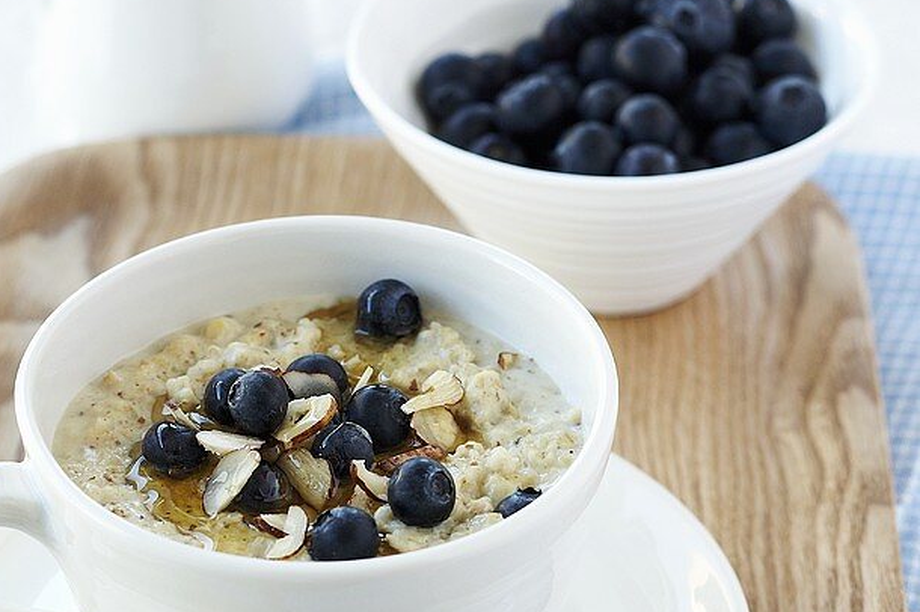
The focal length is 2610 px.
Estimate the camera's range to the bowl of blueberries at column 611, row 98. (in cm) Return JSON.
Answer: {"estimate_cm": 65.1}
Kindly provide the distance between the bowl of blueberries at column 611, row 98 and the surface at column 198, row 519. (in cm) Return JSON.
Answer: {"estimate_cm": 22.4}
Looking at this photo, what's the depth of the surface at column 198, row 519 in cm? Return JSON.
Answer: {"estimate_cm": 47.3}
need distance the surface at column 180, row 333 to the surface at column 432, row 484
(in cm) Return JSON.
Answer: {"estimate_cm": 8.1}
how far away is the surface at column 432, row 484 from the camera in this shot
(in cm) Return JSON.
Answer: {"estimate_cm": 46.1}
